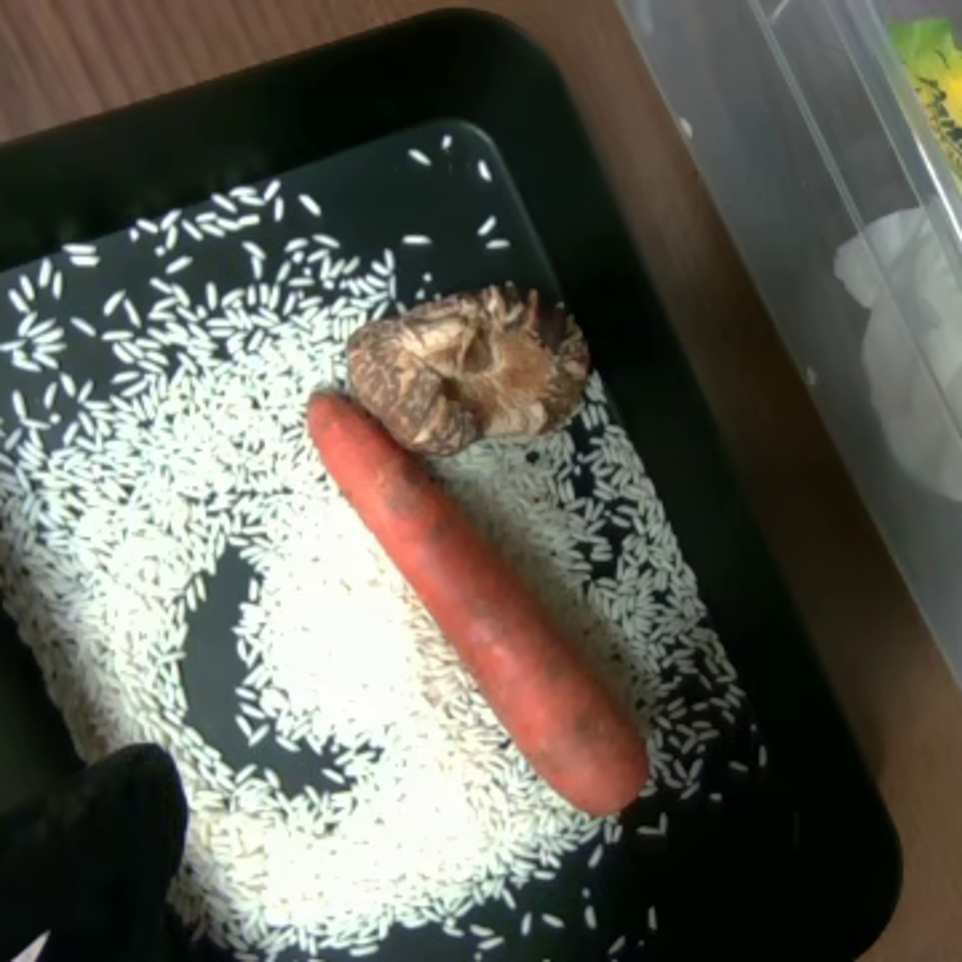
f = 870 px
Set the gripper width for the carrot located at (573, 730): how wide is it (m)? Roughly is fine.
About 0.02 meters.
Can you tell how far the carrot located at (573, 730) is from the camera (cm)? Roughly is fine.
The camera is 22 centimeters from the carrot located at (573, 730).
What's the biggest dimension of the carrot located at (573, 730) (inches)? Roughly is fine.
Roughly 5 inches at its longest.
